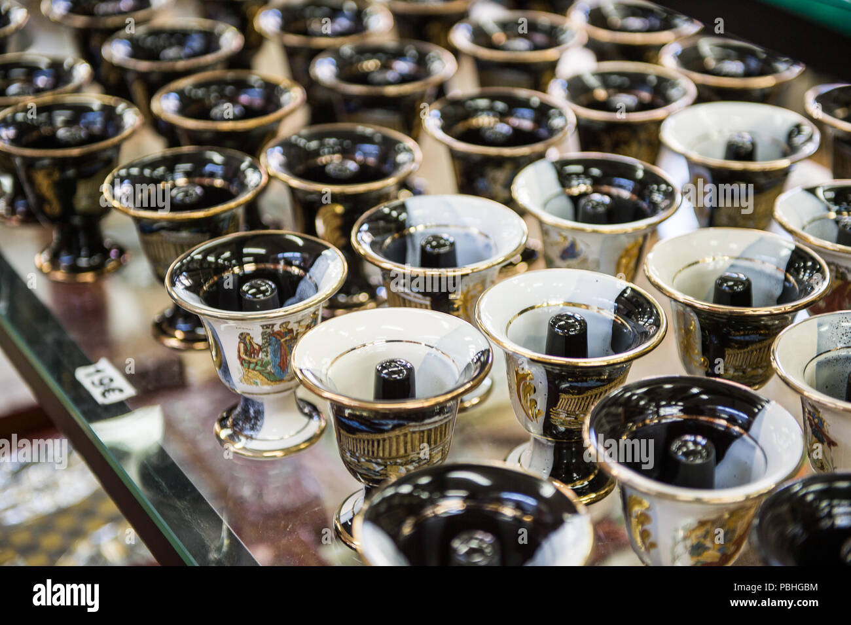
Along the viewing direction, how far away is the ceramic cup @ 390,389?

0.546 m

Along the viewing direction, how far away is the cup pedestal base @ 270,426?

0.634 m

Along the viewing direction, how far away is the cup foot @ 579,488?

0.595 m

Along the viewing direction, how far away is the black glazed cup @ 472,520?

0.488 m

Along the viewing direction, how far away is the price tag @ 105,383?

0.680 m

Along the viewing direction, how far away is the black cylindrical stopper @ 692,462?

0.510 m

